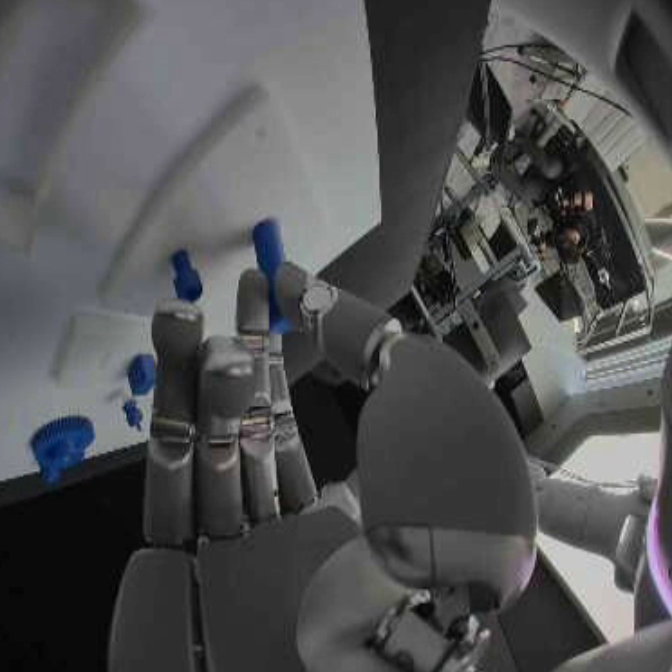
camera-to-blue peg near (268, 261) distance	5.1 inches
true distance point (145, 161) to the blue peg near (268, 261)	2.9 inches
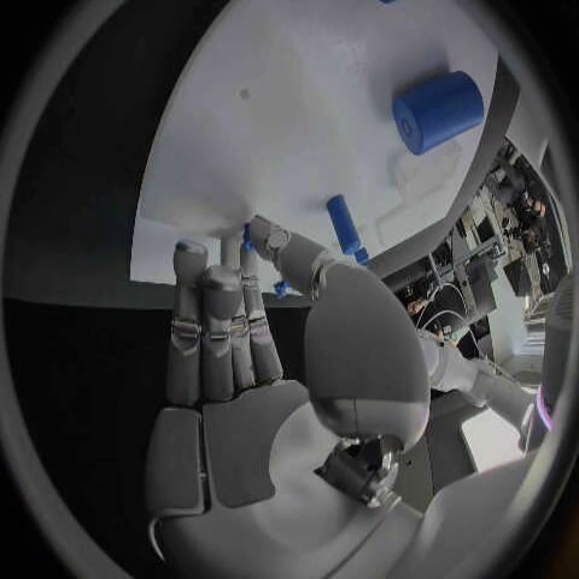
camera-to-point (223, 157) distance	2.9 inches
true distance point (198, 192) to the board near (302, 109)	2.8 inches
